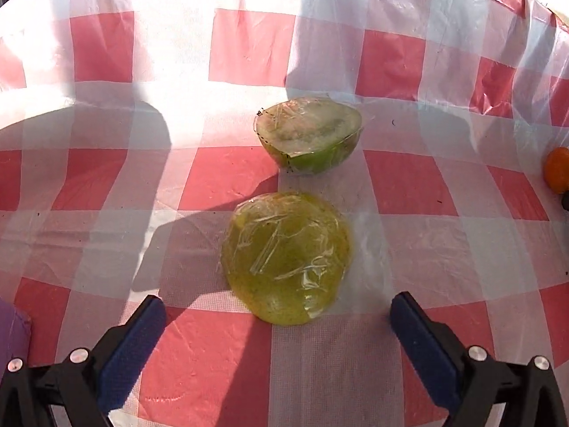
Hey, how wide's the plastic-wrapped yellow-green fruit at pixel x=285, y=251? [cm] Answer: Around 5.2 cm, I'd say.
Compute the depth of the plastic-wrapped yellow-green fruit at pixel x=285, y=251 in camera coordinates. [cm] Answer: About 10.1 cm.
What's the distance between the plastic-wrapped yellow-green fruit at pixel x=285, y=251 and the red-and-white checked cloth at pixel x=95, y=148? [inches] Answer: Looks like 7.0 in.
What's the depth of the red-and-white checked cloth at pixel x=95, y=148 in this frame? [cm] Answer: 17.2 cm from the camera.
